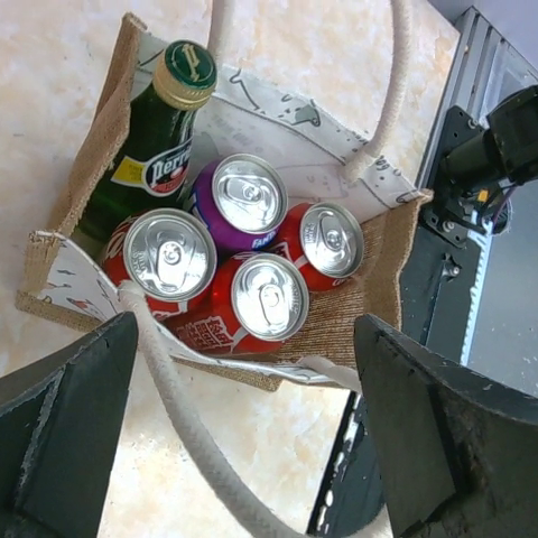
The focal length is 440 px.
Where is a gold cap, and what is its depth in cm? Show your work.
Position in the image: (186, 72)
Edges: (176, 108), (194, 43)
Size in the image = √((194 - 176)² + (108 - 43)²) = 67 px
True size ≈ 2.9 cm
Distance = focal length · true size / size in the image = 440 · 2.9 / 67 = 19.0 cm
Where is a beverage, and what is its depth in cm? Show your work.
Position in the image: (256, 307)
Edges: (214, 280), (281, 345)
Size in the image = √((281 - 214)² + (345 - 280)²) = 93 px
True size ≈ 5.6 cm
Distance = focal length · true size / size in the image = 440 · 5.6 / 93 = 26.5 cm
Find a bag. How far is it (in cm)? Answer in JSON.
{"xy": [261, 120], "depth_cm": 27.1}
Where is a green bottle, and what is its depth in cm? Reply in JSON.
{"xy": [144, 178], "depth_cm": 24.4}
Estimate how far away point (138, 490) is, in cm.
31.6
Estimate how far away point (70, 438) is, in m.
0.094
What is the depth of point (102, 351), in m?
0.114
